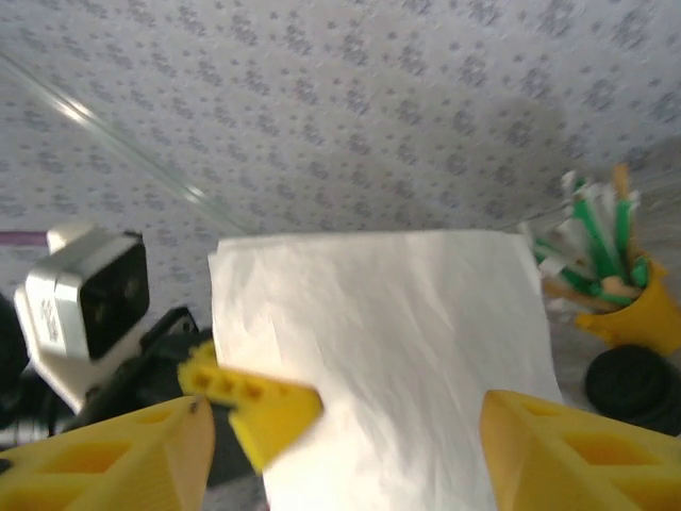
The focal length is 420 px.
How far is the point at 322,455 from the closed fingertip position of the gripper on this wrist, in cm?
11.7

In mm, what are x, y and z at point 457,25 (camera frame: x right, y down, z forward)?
(151, -302, 540)

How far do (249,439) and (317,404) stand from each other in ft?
0.108

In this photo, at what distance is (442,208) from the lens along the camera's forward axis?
2.684 feet

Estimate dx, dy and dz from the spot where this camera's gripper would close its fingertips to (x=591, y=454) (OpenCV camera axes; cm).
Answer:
(4.2, -0.1, -2.1)

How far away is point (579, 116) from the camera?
592 millimetres

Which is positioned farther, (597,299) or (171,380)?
(597,299)

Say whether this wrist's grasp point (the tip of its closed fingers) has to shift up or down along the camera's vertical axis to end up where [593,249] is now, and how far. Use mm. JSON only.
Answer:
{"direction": "up", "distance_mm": 42}

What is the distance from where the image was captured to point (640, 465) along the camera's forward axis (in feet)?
0.199

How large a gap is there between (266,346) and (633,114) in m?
0.627

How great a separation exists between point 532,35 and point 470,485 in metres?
0.547

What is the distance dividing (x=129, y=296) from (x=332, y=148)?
62.6 cm

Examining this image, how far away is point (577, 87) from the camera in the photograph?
562mm

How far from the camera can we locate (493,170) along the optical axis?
71.1 centimetres

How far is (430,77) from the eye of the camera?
0.607 m

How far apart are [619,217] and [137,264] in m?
0.438

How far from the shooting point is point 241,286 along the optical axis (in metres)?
0.190

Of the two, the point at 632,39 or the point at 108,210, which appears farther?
the point at 108,210

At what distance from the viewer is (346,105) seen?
68.7cm

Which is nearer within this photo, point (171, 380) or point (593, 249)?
point (171, 380)

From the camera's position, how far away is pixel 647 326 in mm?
448

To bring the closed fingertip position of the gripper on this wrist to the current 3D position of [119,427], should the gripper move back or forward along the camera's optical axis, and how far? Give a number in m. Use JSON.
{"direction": "back", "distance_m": 0.019}

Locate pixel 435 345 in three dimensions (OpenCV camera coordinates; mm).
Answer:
(43, 41, 189)

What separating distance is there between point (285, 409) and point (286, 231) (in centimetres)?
86.8

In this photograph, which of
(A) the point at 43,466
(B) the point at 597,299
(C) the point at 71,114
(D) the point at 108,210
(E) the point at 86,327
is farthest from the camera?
(D) the point at 108,210

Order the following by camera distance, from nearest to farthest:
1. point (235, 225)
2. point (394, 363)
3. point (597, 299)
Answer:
point (394, 363)
point (597, 299)
point (235, 225)

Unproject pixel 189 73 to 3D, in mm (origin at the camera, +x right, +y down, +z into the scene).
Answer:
(-265, -317, 718)
